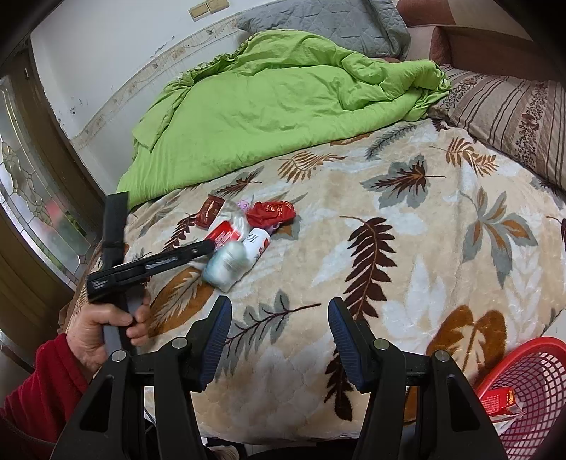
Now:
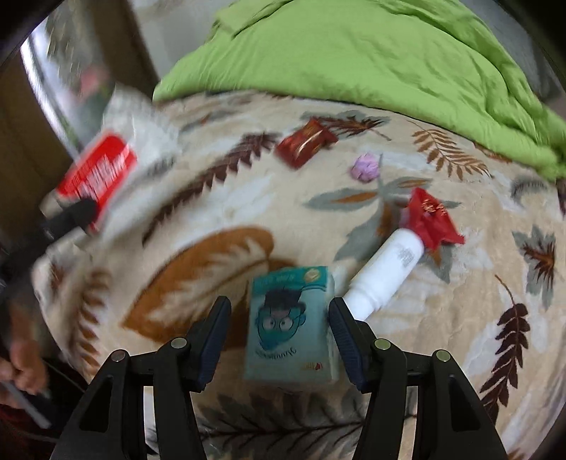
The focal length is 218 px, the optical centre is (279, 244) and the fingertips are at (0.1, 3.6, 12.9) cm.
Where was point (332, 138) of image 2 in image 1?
[222, 202]
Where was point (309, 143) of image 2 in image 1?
[210, 210]
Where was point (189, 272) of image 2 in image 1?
[166, 298]
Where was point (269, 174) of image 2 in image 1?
[195, 237]
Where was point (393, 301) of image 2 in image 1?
[262, 263]
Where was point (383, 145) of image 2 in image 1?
[256, 188]
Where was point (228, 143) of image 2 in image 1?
[170, 231]
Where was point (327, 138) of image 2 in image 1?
[219, 203]
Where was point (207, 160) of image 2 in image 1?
[161, 245]
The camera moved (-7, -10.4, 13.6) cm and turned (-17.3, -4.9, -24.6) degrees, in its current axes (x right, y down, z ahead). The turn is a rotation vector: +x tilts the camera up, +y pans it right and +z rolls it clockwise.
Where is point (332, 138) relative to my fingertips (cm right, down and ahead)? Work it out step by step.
Match in image 1: (222, 202)
Lens distortion: too large to triangulate
Depth ≈ 22.5 cm
Right of the camera ≈ 6.1 cm
Down from the camera ≈ -12.2 cm
Offset = (right, down, depth) − fingertips = (6.1, -12.2, 22.5) − (0.1, 3.6, 12.9) = (6.0, -15.8, 9.6) cm
Would closing now pinch that exact spot? no
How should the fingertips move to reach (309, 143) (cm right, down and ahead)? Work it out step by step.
Match in image 1: (210, 210)
Lens distortion: too large to triangulate
Depth ≈ 22.3 cm
Right of the camera ≈ 3.4 cm
Down from the camera ≈ -11.4 cm
Offset = (right, down, depth) − fingertips = (3.4, -11.4, 22.3) − (0.1, 3.6, 12.9) = (3.3, -15.0, 9.4) cm
Would closing now pinch that exact spot? no
